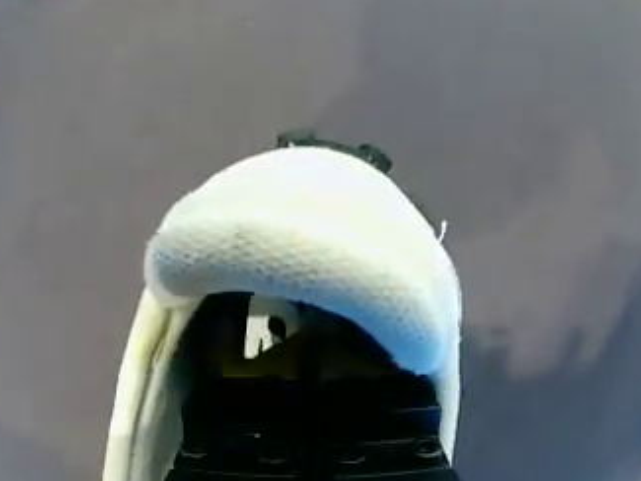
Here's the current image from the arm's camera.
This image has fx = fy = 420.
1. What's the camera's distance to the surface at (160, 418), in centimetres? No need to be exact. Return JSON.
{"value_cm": 8}
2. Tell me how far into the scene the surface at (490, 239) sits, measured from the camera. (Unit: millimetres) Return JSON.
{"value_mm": 164}
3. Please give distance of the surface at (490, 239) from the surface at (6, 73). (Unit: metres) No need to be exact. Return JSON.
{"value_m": 0.25}
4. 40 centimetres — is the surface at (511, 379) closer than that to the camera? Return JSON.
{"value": true}
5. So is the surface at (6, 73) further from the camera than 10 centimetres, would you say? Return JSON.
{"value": true}
